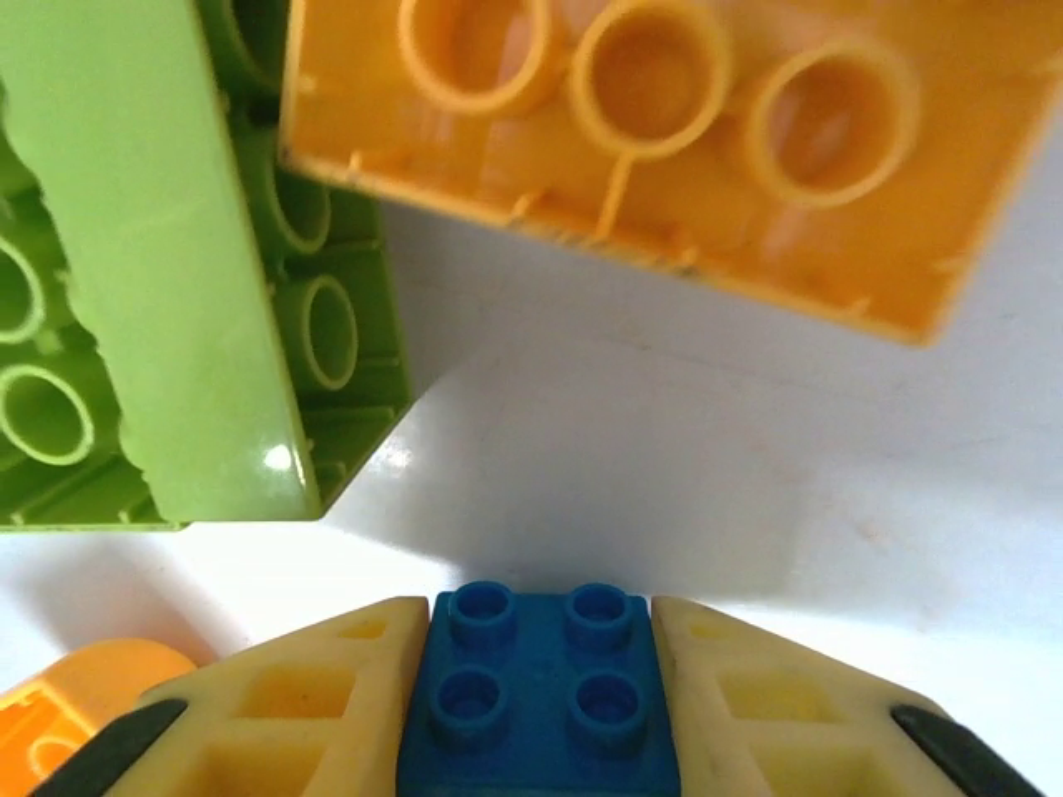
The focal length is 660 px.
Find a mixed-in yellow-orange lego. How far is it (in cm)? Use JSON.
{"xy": [814, 156], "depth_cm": 6.0}
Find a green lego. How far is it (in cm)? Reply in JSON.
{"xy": [205, 361], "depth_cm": 6.2}
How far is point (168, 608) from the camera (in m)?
0.119
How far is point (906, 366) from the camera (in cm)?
8.3
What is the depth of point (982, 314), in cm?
7.9
